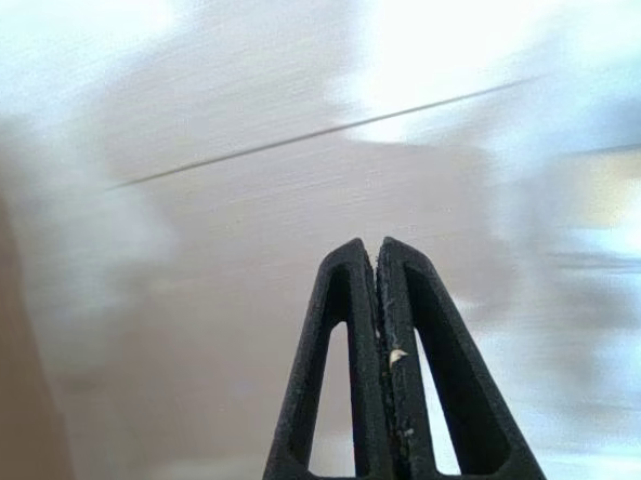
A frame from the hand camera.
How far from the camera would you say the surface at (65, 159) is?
30.2 centimetres
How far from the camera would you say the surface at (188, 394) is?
31.7 centimetres
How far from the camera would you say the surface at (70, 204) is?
30.8 centimetres
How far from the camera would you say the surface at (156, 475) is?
33.4 centimetres
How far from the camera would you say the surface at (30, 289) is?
32.5 centimetres
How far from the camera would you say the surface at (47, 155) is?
30.4 centimetres
